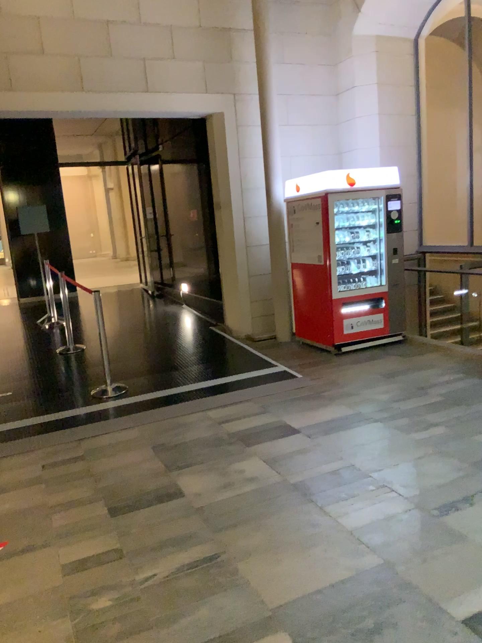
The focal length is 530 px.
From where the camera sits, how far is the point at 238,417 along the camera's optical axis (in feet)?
14.6

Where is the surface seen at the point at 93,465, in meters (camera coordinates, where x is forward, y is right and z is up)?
(3.71, -1.02, -1.04)

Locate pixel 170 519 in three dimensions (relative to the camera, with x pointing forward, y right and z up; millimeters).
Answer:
(2938, -381, -1131)

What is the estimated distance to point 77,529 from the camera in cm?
290

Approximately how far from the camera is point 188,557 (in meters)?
2.59

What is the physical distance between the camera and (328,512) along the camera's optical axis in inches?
113

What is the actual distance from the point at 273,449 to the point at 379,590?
5.06ft

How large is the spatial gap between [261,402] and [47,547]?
7.69 ft

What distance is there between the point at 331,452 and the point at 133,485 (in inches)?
52.0

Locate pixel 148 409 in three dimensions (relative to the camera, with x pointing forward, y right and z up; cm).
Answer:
(480, -83, -85)

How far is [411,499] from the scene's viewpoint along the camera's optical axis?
115 inches

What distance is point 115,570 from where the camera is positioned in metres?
2.54

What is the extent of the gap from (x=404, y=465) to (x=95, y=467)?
205cm

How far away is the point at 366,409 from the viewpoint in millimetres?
4328

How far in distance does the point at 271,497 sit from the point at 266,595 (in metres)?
0.82

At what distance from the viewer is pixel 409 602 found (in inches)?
85.3

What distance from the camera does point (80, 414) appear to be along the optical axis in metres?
4.77
